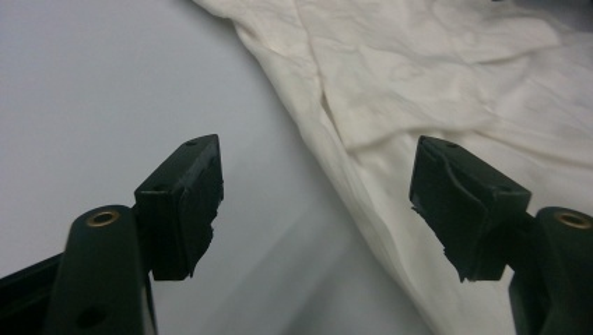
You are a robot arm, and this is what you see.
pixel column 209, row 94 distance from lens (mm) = 181
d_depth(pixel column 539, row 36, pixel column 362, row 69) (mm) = 41
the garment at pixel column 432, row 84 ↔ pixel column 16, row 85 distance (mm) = 247
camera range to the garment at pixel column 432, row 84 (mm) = 180
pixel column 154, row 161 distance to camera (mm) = 154
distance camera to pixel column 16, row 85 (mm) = 178
